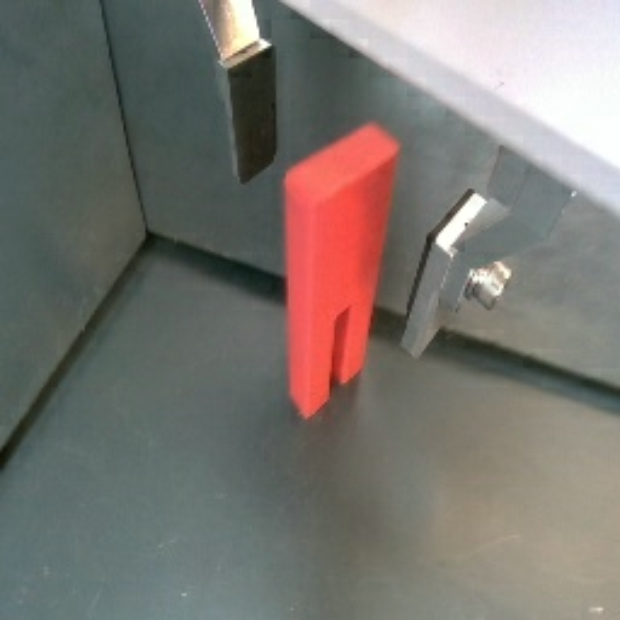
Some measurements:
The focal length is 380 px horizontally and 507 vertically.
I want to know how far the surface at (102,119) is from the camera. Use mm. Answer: The depth is 236 mm.
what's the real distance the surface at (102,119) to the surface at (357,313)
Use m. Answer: Just about 0.187 m.
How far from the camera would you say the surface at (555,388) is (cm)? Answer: Roughly 20.1 cm from the viewpoint.
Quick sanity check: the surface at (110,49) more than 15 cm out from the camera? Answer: yes
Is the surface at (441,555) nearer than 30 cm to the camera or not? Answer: yes
